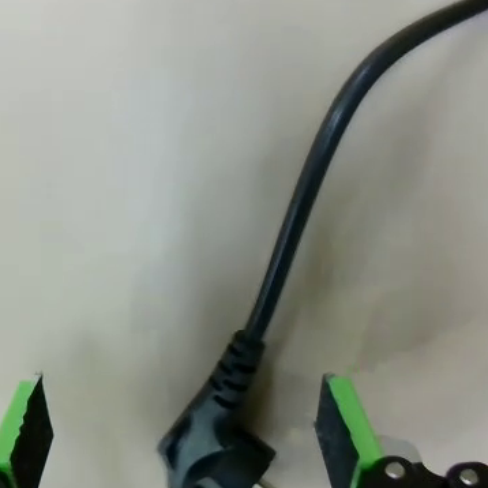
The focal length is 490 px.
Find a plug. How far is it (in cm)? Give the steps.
Pixel: (216, 461)
Opposite edges: (158, 450), (253, 435)
Span in pixels = sqrt((253 - 158)^2 + (450 - 435)^2) = 96 px
Actual span: about 3.3 cm
Depth = focal length * actual span / span in pixels = 490 * 3.3 / 96 = 16.8 cm
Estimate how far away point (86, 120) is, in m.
0.16
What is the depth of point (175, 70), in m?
0.15
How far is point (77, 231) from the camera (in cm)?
17.1
